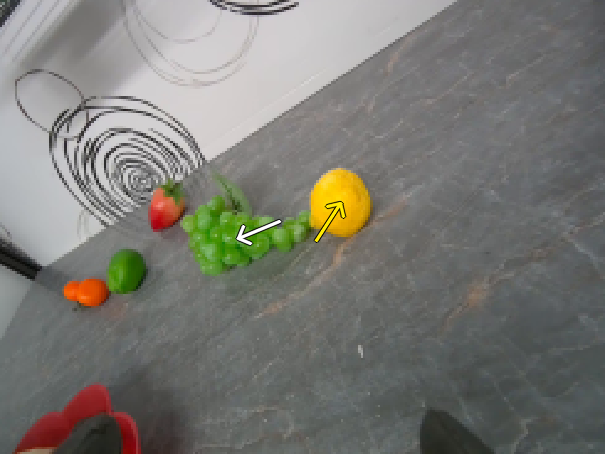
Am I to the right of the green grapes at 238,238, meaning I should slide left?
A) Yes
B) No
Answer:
A
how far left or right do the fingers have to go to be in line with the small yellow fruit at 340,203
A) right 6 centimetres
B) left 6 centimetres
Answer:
A
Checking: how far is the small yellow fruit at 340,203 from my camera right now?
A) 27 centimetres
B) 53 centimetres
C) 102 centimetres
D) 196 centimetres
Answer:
A
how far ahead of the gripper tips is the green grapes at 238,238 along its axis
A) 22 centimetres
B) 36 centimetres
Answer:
A
